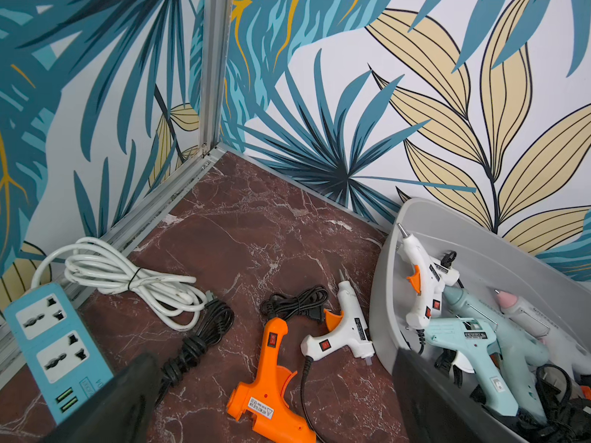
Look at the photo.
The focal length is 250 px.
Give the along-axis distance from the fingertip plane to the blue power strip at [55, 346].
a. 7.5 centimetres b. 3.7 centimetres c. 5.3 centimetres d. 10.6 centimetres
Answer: d. 10.6 centimetres
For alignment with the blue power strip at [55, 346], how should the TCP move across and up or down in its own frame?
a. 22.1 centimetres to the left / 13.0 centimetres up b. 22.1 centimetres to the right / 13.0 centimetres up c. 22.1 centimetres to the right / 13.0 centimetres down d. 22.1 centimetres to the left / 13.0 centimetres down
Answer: d. 22.1 centimetres to the left / 13.0 centimetres down
